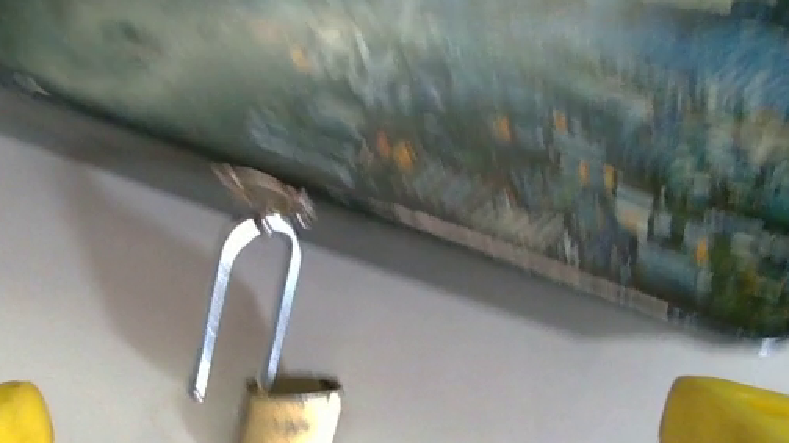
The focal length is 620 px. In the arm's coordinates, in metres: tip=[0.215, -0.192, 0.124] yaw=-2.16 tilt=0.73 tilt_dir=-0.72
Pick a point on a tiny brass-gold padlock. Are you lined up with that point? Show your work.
Tiny brass-gold padlock: at (290, 423)
Where the gripper would land, going straight down: (319, 384)
Offset right in the image ≈ -0.009 m
Offset up in the image ≈ -0.011 m
Image right, in the arm's axes = (cos(yaw), sin(yaw)) = (cos(-2.16), sin(-2.16)) = (-0.556, -0.831)
Image up, in the arm's axes = (-sin(yaw), cos(yaw)) = (0.831, -0.556)
Move = offset right * image right + offset up * image up = -0.009 * (-0.556, -0.831) + (-0.011) * (0.831, -0.556) = (-0.004, 0.014) m
Target = tip + move = (0.215, -0.192) + (-0.004, 0.014) = (0.211, -0.178) m
Length of the move = sqrt((-0.004)^2 + 0.014^2) = 0.015 m
Lined up (within 0.02 m)? 0.015 < 0.02, so yes
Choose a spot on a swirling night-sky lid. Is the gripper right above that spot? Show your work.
Swirling night-sky lid: at (500, 44)
Where the gripper would land, going straight down: (319, 384)
Offset right in the image ≈ 0.038 m
Offset up in the image ≈ 0.077 m
Image right, in the arm's axes = (cos(yaw), sin(yaw)) = (cos(-2.16), sin(-2.16)) = (-0.556, -0.831)
Image up, in the arm's axes = (-sin(yaw), cos(yaw)) = (0.831, -0.556)
Move = offset right * image right + offset up * image up = 0.038 * (-0.556, -0.831) + 0.077 * (0.831, -0.556) = (0.043, -0.074) m
Target = tip + move = (0.215, -0.192) + (0.043, -0.074) = (0.258, -0.266) m
Length of the move = sqrt(0.043^2 + (-0.074)^2) = 0.086 m
Lined up (within 0.02 m)? 0.086 >= 0.02, so no
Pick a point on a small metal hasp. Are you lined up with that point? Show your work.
Small metal hasp: at (263, 187)
Where the gripper would land, going straight down: (319, 384)
Offset right in the image ≈ -0.016 m
Offset up in the image ≈ 0.044 m
Image right, in the arm's axes = (cos(yaw), sin(yaw)) = (cos(-2.16), sin(-2.16)) = (-0.556, -0.831)
Image up, in the arm's axes = (-sin(yaw), cos(yaw)) = (0.831, -0.556)
Move = offset right * image right + offset up * image up = -0.016 * (-0.556, -0.831) + 0.044 * (0.831, -0.556) = (0.045, -0.011) m
Target = tip + move = (0.215, -0.192) + (0.045, -0.011) = (0.260, -0.203) m
Length of the move = sqrt(0.045^2 + (-0.011)^2) = 0.046 m
Lined up (within 0.02 m)? 0.046 >= 0.02, so no
